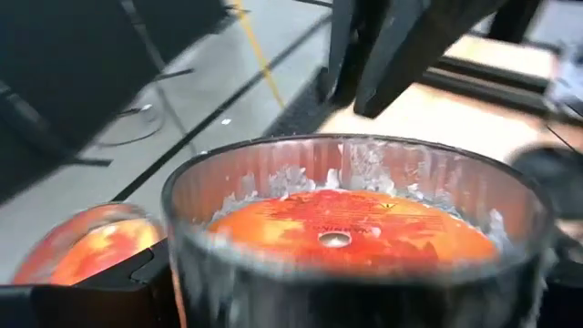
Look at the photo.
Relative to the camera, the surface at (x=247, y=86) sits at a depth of 205.9 centimetres.
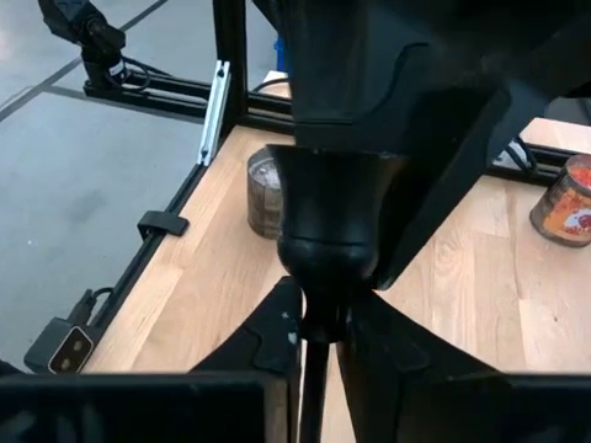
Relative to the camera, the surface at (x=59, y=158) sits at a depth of 191.4 centimetres.
